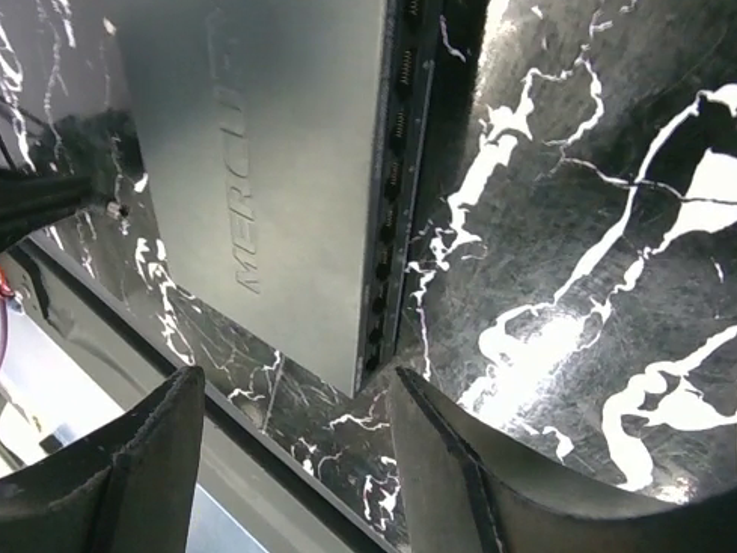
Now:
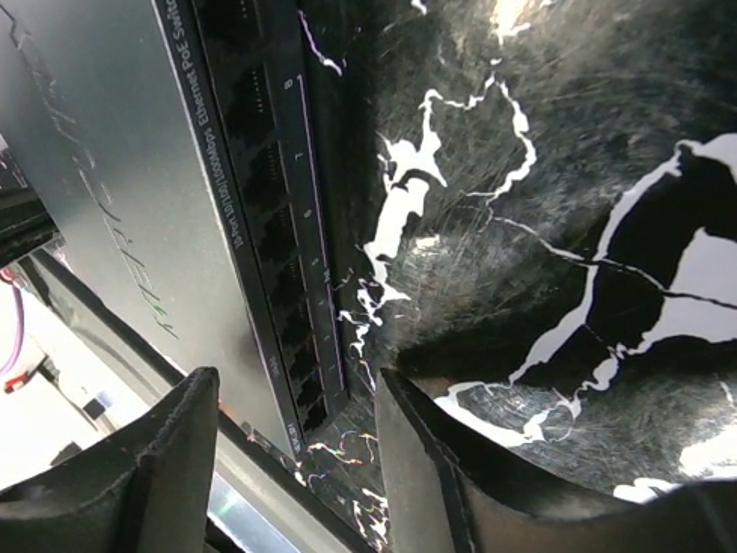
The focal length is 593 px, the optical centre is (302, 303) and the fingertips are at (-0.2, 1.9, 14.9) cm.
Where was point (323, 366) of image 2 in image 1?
[388, 312]
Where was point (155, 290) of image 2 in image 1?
[253, 244]
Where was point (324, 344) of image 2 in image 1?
[394, 290]
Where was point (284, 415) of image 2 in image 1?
[358, 345]
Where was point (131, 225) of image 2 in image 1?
[261, 178]
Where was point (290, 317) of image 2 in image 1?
[385, 252]
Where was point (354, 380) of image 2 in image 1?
[406, 331]
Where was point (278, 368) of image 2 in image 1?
[368, 297]
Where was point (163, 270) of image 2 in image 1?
[272, 220]
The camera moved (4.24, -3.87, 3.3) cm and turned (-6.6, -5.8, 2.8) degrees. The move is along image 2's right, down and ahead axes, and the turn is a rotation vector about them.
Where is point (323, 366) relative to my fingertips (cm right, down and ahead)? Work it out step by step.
Match in image 1: (388, 312)
Lens distortion: small
Without the rotation = (388, 312) rotated by (6.6, 5.8, -2.8) degrees = (450, 237)
Parallax in y = 237 - 366 = -129 px
Pixels from centre = 237 - 303 = -66 px
Depth = (focal length * move down - pixels from centre * move ahead) / parallax = (593 * (-3.87) - (-66) * 3.3) / (-129) = (-2294.91 - (-217.8)) / (-129) = -2077.11 / (-129) = 16.1 cm
Right of the camera = (x - centre x) * depth / focal length = (323 - 302) * 16.1 / 593 = 0.6 cm
Down from the camera = (y - centre y) * depth / focal length = (366 - 303) * 16.1 / 593 = 1.7 cm
From the fingertips = (right, down, depth) - fingertips = (0.6, 1.7, 16.1) - (-0.2, 1.9, 14.9) = (0.8, -0.2, 1.2) cm
Is that point where the fingertips would close? maybe
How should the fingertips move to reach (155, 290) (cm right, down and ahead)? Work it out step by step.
Match in image 1: (253, 244)
Lens distortion: small
Without the rotation = (253, 244) rotated by (6.6, 5.8, -2.8) degrees = (308, 175)
Parallax in x = 308 - 155 = 153 px
Pixels from centre = 308 - 302 = 6 px
Depth = (focal length * move right - pixels from centre * move ahead) / parallax = (593 * 4.24 - 6 * 3.3) / 153 = (2514.32 - 19.8) / 153 = 2494.52 / 153 = 16.3 cm
Right of the camera = (x - centre x) * depth / focal length = (155 - 302) * 16.3 / 593 = -4.0 cm
Down from the camera = (y - centre y) * depth / focal length = (290 - 303) * 16.3 / 593 = -0.4 cm
From the fingertips = (right, down, depth) - fingertips = (-4.0, -0.4, 16.3) - (-0.2, 1.9, 14.9) = (-3.8, -2.3, 1.4) cm
Is that point where the fingertips would close? no
